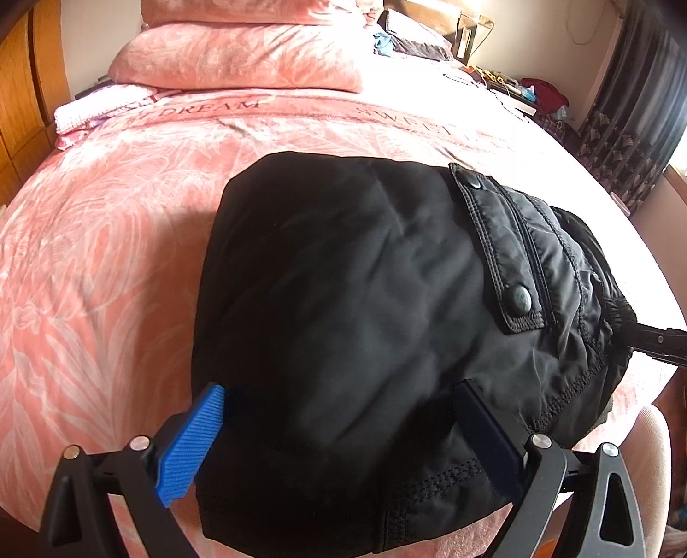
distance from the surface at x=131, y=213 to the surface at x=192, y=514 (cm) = 28.5
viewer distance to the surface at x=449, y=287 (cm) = 13.0
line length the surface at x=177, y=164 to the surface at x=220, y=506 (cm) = 36.5
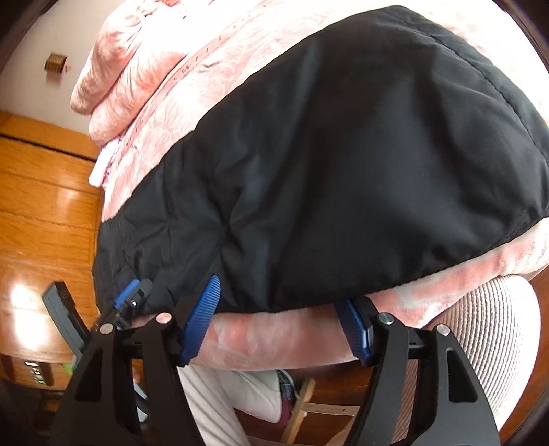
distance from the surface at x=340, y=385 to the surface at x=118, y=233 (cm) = 71.6
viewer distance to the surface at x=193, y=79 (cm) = 32.5
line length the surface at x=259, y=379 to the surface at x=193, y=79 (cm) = 74.9
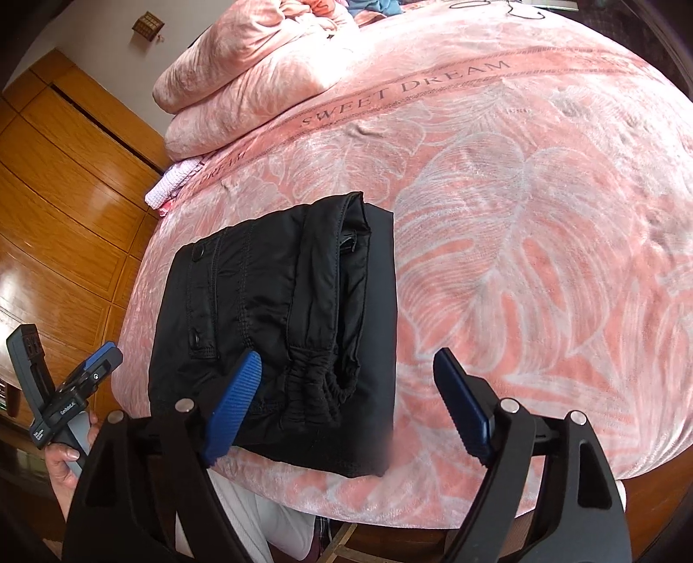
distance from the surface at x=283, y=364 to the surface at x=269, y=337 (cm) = 2.2
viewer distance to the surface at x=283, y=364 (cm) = 16.6
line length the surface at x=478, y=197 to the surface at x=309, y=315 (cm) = 18.8
